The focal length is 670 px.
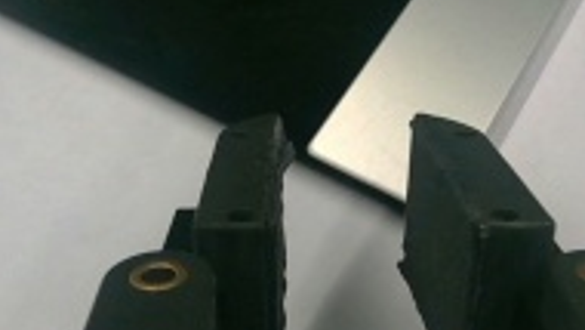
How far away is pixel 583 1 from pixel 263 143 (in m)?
0.094

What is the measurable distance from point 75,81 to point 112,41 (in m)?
0.013

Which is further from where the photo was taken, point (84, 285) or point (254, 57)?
point (254, 57)

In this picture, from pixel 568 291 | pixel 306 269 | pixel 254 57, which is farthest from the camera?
pixel 254 57

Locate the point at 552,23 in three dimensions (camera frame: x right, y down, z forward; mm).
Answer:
(58, -32, 150)

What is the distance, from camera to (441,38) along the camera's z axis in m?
0.150

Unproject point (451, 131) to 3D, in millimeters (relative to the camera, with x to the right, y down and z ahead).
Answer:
(23, -5, 99)

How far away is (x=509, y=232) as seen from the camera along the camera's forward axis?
74 millimetres

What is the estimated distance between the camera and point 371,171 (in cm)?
13.5

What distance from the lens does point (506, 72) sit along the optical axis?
5.68 inches

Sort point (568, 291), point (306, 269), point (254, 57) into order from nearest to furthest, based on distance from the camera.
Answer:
point (568, 291) < point (306, 269) < point (254, 57)

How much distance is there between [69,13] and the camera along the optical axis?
0.534 feet

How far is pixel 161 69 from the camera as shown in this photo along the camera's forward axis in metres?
0.152

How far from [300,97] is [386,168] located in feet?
0.083

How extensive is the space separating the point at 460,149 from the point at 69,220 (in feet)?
0.268

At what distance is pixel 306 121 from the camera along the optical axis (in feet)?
0.465

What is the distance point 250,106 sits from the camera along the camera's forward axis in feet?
0.474

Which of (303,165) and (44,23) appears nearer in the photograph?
(303,165)

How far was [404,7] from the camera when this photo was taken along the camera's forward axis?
0.155 meters

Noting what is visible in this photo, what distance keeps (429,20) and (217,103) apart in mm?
52

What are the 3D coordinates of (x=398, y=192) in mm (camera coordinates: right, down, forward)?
(21, 6, 132)

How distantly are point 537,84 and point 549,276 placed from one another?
3.08 inches

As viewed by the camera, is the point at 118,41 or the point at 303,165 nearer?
the point at 303,165
